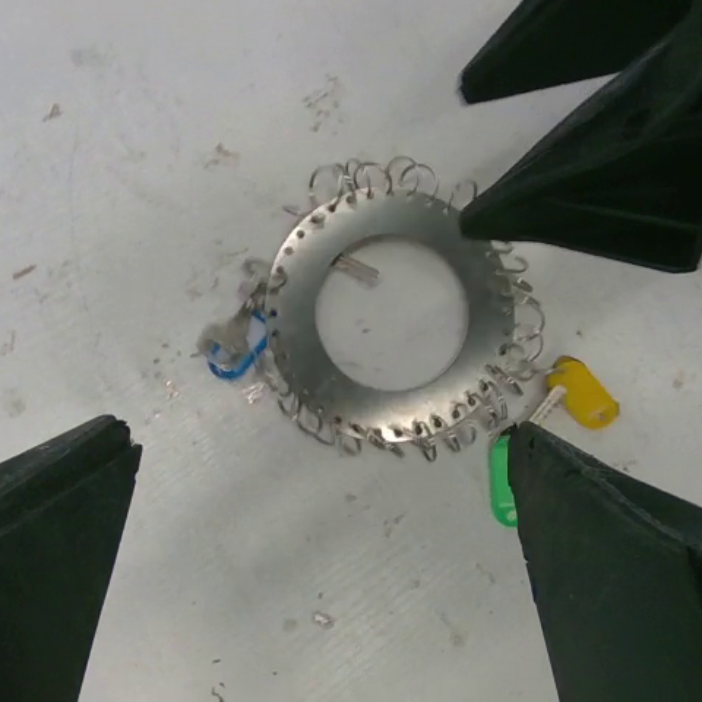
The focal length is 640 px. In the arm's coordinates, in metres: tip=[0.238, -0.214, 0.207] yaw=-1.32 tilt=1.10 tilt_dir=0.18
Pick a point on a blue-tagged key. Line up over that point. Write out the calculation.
Blue-tagged key: pixel (231, 348)
Where the gripper would land: (279, 466)
Gap right in the picture ≈ -0.028 m
Gap up in the picture ≈ 0.062 m
Picture right, in the arm's axes = (cos(yaw), sin(yaw)) = (cos(-1.32), sin(-1.32)) = (0.248, -0.969)
Picture up, in the arm's axes = (-sin(yaw), cos(yaw)) = (0.969, 0.248)
Move = gap right * picture right + gap up * picture up = -0.028 * (0.248, -0.969) + 0.062 * (0.969, 0.248) = (0.053, 0.043) m
New position = tip + move = (0.238, -0.214) + (0.053, 0.043) = (0.291, -0.171) m
Distance to move = sqrt(0.053^2 + 0.043^2) = 0.068 m
Lined up already (within 0.02 m)? 0.068 >= 0.02, so no
